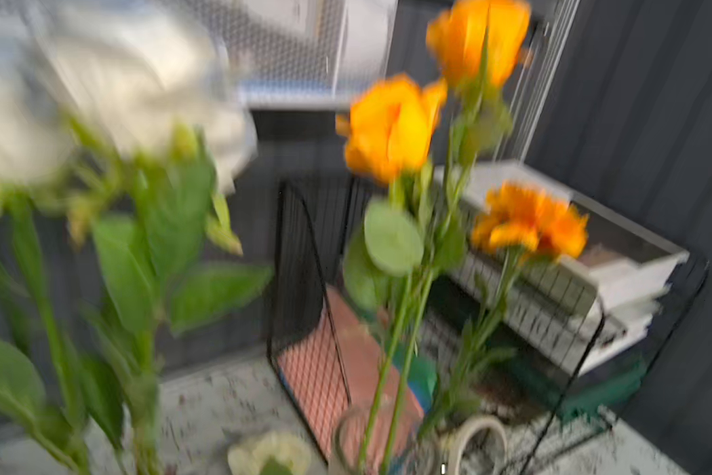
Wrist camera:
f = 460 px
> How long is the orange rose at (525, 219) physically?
Probably 6.5 centimetres.
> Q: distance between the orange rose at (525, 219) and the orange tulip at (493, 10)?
13.9 centimetres or so.
